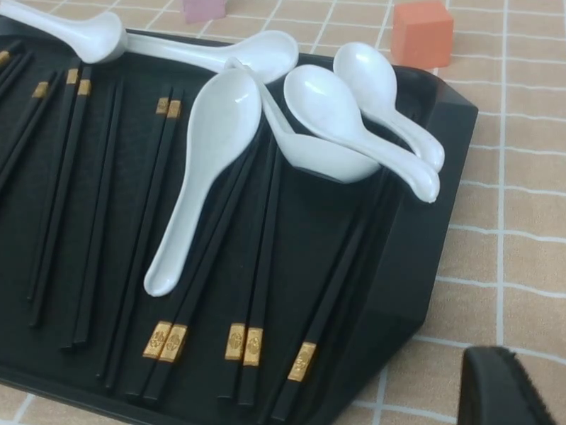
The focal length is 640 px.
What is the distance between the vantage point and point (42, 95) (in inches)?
18.32

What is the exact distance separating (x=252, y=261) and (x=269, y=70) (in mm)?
168

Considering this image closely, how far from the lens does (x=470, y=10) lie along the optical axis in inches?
22.17

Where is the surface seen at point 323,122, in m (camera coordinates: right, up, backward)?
(0.023, 0.052, -0.372)

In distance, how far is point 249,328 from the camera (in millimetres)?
296

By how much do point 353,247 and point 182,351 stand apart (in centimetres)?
10.1

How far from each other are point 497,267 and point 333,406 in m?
0.131

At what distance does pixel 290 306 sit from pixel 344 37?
300mm

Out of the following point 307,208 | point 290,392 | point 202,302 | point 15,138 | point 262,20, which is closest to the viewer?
point 290,392

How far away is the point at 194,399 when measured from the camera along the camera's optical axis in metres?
0.275

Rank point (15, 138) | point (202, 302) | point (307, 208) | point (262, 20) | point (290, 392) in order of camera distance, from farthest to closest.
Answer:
1. point (262, 20)
2. point (15, 138)
3. point (307, 208)
4. point (202, 302)
5. point (290, 392)

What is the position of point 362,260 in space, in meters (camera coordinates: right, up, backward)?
(0.040, -0.025, -0.325)

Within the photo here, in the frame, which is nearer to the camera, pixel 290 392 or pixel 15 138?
pixel 290 392

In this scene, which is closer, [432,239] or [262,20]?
[432,239]

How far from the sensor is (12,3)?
0.528 metres

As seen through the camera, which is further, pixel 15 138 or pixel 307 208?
pixel 15 138

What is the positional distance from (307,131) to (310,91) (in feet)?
0.082

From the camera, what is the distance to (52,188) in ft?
1.269

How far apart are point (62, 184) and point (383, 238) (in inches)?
7.76

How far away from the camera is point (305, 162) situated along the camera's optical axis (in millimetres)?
367

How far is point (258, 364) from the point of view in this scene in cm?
28.4

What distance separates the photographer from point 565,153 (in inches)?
15.54

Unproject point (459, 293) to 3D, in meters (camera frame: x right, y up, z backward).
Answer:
(0.088, -0.040, -0.316)
